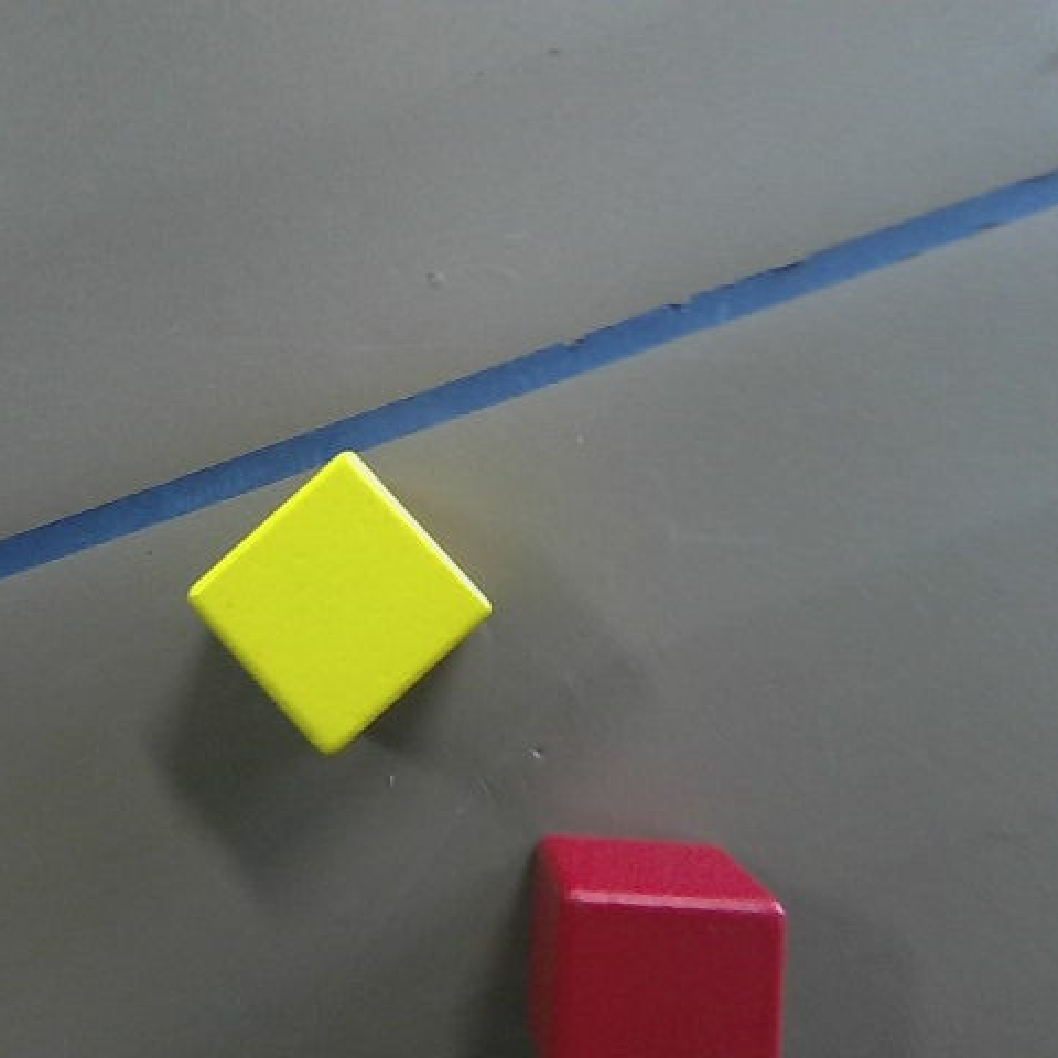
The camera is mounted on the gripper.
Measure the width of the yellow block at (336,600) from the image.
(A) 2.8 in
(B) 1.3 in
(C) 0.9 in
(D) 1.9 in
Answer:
(D) 1.9 in
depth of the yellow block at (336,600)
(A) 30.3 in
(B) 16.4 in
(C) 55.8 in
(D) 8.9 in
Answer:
(D) 8.9 in
